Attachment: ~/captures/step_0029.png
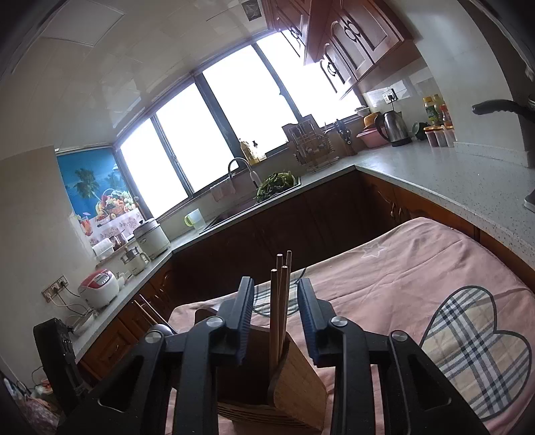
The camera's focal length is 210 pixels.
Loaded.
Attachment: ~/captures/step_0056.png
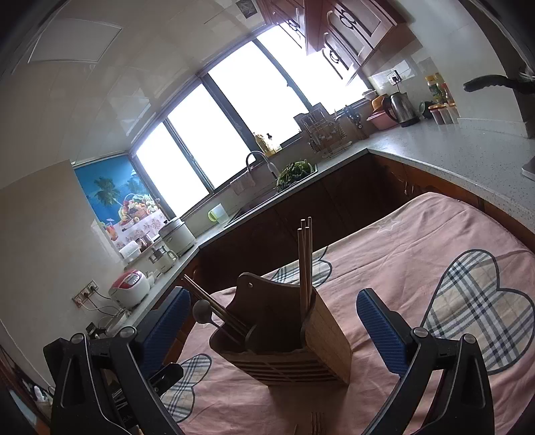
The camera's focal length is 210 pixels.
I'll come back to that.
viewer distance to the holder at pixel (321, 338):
0.187 m
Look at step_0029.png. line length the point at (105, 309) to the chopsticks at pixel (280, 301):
1.315 m
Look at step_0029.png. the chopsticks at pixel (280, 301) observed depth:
0.134 m
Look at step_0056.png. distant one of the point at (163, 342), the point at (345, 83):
The point at (345, 83)
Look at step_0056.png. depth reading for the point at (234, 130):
1.877 m
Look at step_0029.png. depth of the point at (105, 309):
0.864 m
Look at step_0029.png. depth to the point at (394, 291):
0.292 m
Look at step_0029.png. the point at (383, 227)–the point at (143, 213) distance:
2.431 m
